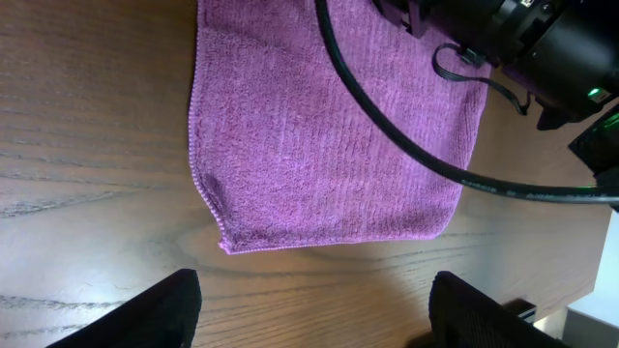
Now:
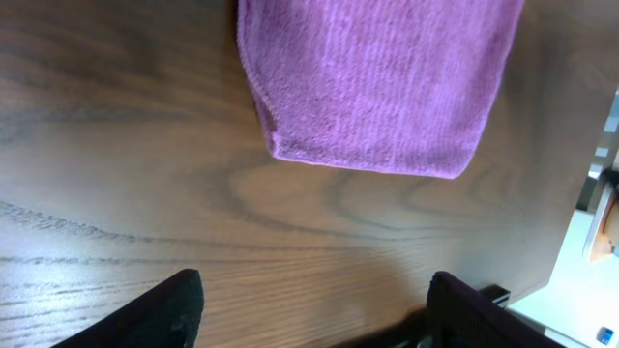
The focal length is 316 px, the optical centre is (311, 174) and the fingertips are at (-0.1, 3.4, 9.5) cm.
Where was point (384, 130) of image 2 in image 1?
[350, 204]
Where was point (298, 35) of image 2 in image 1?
[250, 141]
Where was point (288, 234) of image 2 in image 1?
[251, 281]
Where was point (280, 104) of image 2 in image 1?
[239, 201]
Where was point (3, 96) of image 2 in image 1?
out of view
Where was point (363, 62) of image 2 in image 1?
[320, 149]
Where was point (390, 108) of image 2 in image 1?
[354, 184]
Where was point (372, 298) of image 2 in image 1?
[364, 328]
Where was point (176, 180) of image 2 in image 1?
[126, 248]
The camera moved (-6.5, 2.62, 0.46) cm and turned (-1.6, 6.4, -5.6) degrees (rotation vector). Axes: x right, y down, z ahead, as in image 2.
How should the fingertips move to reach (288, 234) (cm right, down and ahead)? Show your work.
Match in image 1: (251, 281)
Lens distortion: small
Corrected for the turn = (251, 281) rotated by (1.6, -6.4, 5.6) degrees = (204, 266)
Disparity in x = 204 − 288 = -84 px
Pixels from centre = 204 − 311 = -107 px
Depth = (focal length × move right − pixels from centre × move ahead) ÷ disparity = (316 × (-6.5) − (-107) × 0.46) ÷ (-84) = (-2054 − (-49.22)) ÷ (-84) = -2004.78 ÷ (-84) = 23.9 cm
Right of the camera = (x − centre x) × depth ÷ focal length = (288 − 311) × 23.9 ÷ 316 = -1.7 cm
Down from the camera = (y − centre y) × depth ÷ focal length = (234 − 174) × 23.9 ÷ 316 = 4.5 cm
From the fingertips = (right, down, depth) − fingertips = (-1.7, 4.5, 23.9) − (-0.1, 3.4, 9.5) = (-1.6, 1.1, 14.4) cm
If I closed now, would that point be between the fingertips? no
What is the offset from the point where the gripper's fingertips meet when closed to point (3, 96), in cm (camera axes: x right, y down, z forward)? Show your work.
Match in image 1: out of view, so can't triangulate
Estimated depth ≈ 12.6 cm
Right of the camera ≈ -12.5 cm
Down from the camera ≈ -3.2 cm
From the fingertips = (right, down, depth) − fingertips = (-12.5, -3.2, 12.6) − (-0.1, 3.4, 9.5) = (-12.4, -6.6, 3.1) cm
If I closed now, would that point be between the fingertips? no
